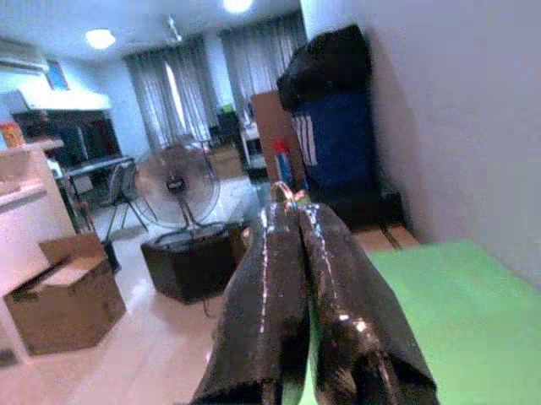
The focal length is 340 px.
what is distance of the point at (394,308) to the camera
6.3 cm.
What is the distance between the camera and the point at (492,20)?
43.8 cm.
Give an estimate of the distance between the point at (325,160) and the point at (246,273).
107.7 cm.
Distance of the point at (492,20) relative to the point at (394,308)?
52.1 cm.
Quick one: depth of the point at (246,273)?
6.5 cm.
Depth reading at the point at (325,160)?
111.7 cm.
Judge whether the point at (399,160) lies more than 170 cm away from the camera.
No.
